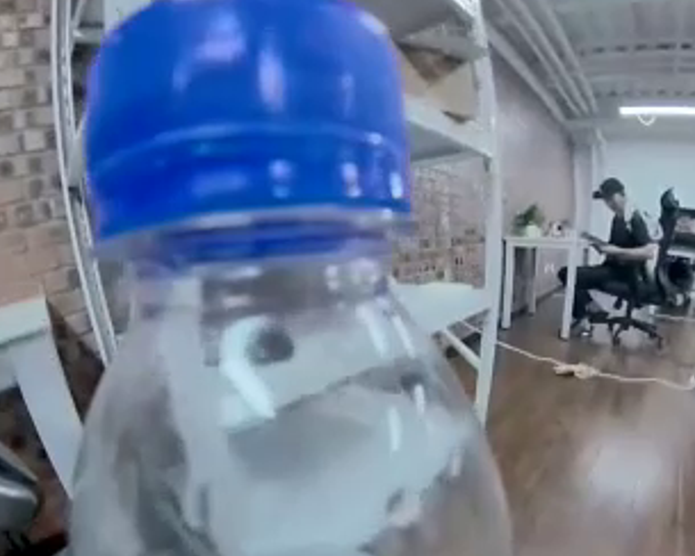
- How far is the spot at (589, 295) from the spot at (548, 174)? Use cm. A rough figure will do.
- 188 cm
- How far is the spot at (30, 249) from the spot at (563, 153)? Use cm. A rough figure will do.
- 557 cm
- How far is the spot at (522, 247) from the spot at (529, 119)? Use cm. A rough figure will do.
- 160 cm
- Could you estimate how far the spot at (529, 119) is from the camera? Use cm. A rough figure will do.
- 344 cm
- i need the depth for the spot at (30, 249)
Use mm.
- 670 mm
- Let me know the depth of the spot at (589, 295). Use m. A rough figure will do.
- 2.63 m
